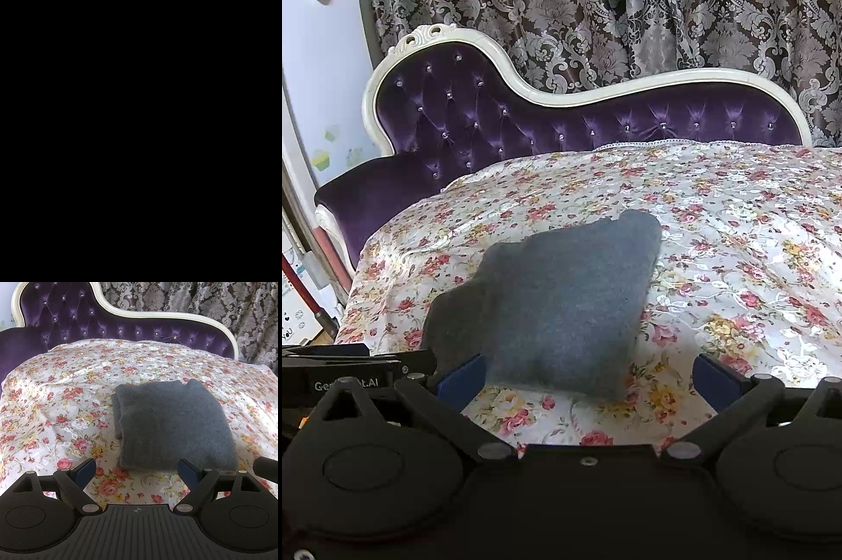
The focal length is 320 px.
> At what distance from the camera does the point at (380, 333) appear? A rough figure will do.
33cm
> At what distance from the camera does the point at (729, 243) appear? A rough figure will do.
34cm
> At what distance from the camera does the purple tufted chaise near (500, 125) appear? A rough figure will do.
83cm
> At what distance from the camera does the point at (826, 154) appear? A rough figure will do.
49cm
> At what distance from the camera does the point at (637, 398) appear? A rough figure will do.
21cm
